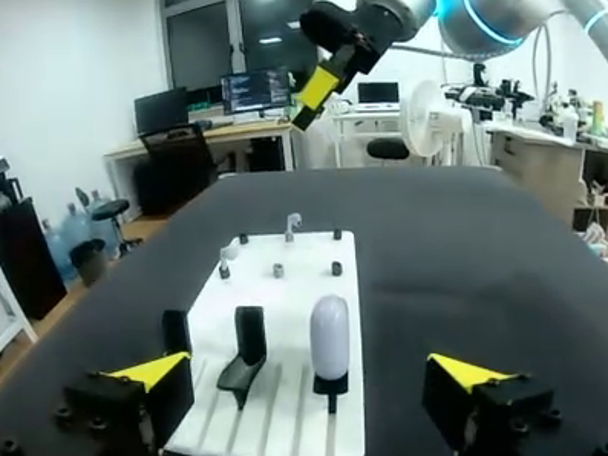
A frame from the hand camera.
> Distance of the spot at pixel (72,55) from camera < 4 m?
yep
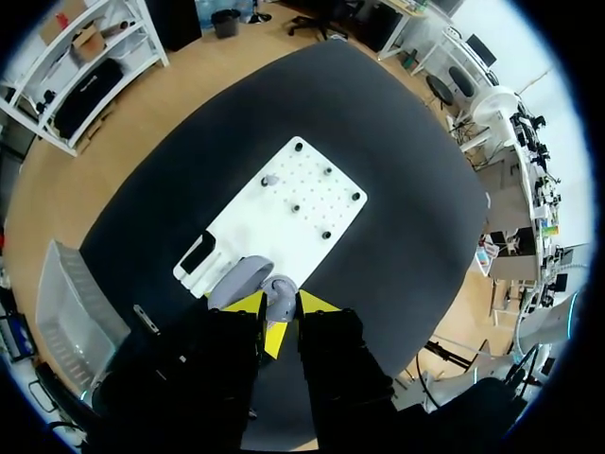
> Distance of the spot at pixel (294,249) from camera < 0.7 m?
yep
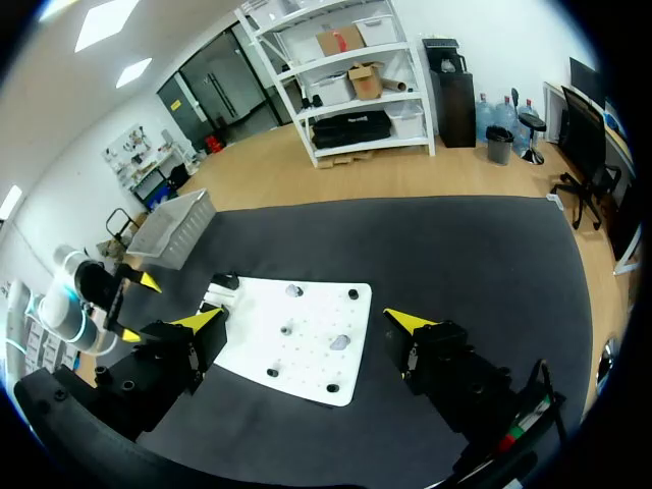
> Distance of the spot at pixel (442,99) from camera < 0.71 m?
nope
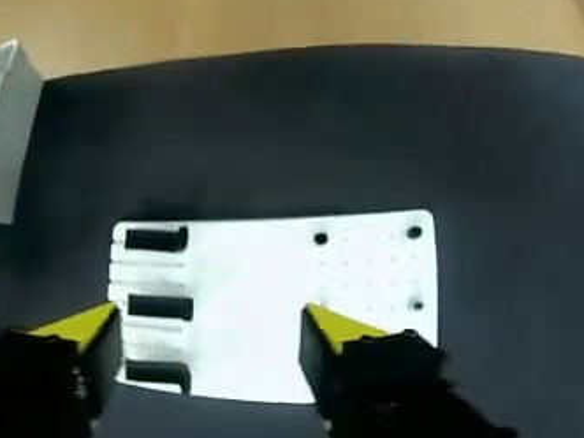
> Distance of the spot at pixel (109,118) from camera < 0.16 m?
nope
